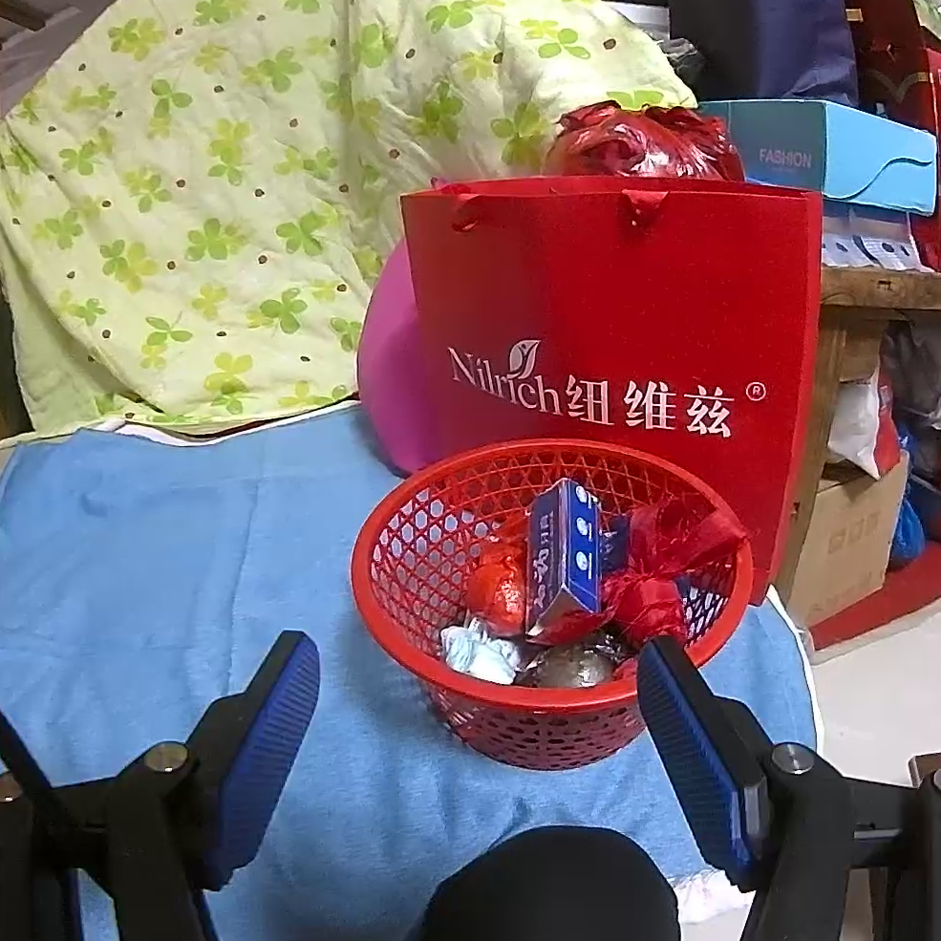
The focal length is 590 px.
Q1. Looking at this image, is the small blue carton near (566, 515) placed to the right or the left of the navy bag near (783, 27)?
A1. left

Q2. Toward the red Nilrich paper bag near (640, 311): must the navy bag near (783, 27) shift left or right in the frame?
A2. left

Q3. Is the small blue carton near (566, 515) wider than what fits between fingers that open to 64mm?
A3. no

